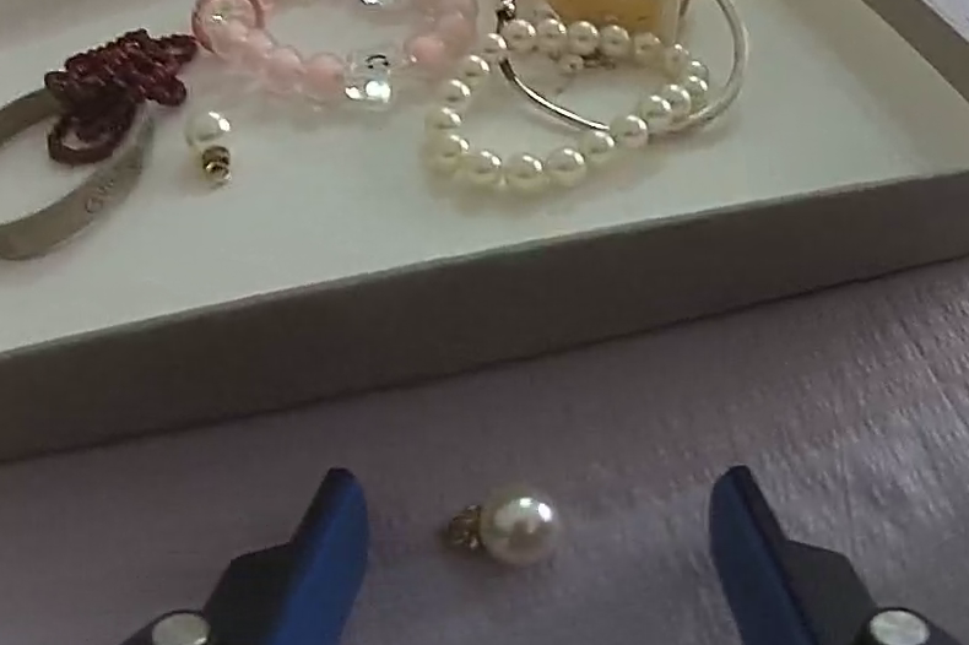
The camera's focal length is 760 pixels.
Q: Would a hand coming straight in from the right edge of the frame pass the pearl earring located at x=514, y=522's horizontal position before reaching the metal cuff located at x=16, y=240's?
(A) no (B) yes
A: B
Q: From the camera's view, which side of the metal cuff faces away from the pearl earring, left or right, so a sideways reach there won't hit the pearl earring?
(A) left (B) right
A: A
